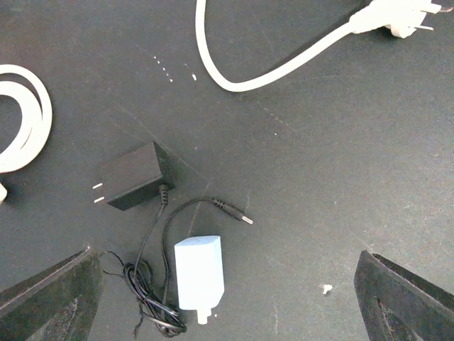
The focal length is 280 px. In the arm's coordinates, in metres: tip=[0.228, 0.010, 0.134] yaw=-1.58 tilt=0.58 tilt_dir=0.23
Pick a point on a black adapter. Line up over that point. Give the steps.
Black adapter: at (133, 177)
Going straight down, the gripper lands at: (254, 232)
Gap right in the picture ≈ -0.087 m
Gap up in the picture ≈ 0.041 m
Picture right, in the arm's axes = (cos(yaw), sin(yaw)) = (cos(-1.58), sin(-1.58)) = (-0.009, -1.000)
Picture up, in the arm's axes = (-sin(yaw), cos(yaw)) = (1.000, -0.009)
Move = gap right × picture right + gap up × picture up = -0.087 × (-0.009, -1.000) + 0.041 × (1.000, -0.009) = (0.042, 0.087) m
Target = tip + move = (0.228, 0.010) + (0.042, 0.087) = (0.270, 0.097) m
Distance to move = √(0.042² + 0.087²) = 0.097 m
Lined up to begin with (within 0.02 m)? 0.097 ≥ 0.02, so no
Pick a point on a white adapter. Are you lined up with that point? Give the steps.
White adapter: at (197, 253)
Going straight down, the gripper lands at: (254, 232)
Gap right in the picture ≈ -0.035 m
Gap up in the picture ≈ -0.010 m
Picture right, in the arm's axes = (cos(yaw), sin(yaw)) = (cos(-1.58), sin(-1.58)) = (-0.009, -1.000)
Picture up, in the arm's axes = (-sin(yaw), cos(yaw)) = (1.000, -0.009)
Move = gap right × picture right + gap up × picture up = -0.035 × (-0.009, -1.000) + (-0.010) × (1.000, -0.009) = (-0.010, 0.035) m
Target = tip + move = (0.228, 0.010) + (-0.010, 0.035) = (0.218, 0.045) m
Distance to move = √((-0.010)² + 0.035²) = 0.036 m
Lined up (within 0.02 m)? 0.036 ≥ 0.02, so no
